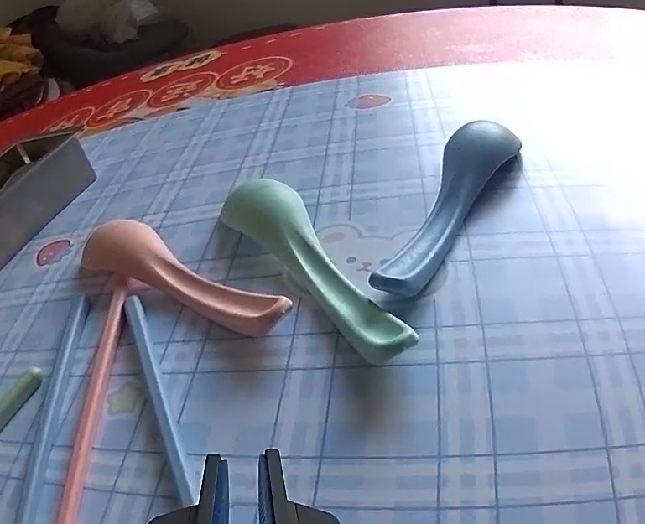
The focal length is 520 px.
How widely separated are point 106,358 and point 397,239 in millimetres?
129

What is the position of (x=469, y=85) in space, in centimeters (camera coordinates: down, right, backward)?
(-12.4, 10.3, -33.5)

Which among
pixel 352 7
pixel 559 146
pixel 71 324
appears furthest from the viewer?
pixel 352 7

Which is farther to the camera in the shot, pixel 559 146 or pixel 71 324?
pixel 559 146

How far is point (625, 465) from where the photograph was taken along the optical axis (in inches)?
4.76

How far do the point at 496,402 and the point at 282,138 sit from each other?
0.222m

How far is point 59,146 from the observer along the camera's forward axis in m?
0.311

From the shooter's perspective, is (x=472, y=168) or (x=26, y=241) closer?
(x=472, y=168)

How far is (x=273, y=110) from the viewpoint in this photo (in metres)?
0.363

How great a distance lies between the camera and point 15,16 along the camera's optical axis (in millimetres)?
1143

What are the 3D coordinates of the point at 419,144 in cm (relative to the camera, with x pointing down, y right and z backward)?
(-6.5, 5.4, -27.9)

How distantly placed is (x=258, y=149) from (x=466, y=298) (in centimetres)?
17.8

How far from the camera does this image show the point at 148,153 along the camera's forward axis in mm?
357

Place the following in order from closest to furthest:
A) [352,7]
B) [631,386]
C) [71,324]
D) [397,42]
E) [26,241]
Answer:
[631,386] → [71,324] → [26,241] → [397,42] → [352,7]

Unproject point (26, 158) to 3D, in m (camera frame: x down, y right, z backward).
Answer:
(-0.094, -0.234, -0.367)

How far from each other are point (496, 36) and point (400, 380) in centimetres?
37.8

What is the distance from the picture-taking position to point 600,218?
0.670 ft

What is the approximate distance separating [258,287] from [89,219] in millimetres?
152

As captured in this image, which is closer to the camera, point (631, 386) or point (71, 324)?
point (631, 386)

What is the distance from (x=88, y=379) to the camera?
189 millimetres

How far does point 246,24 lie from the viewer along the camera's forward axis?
1.208 m

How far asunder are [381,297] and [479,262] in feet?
0.139

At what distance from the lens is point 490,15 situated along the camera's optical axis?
0.478 meters
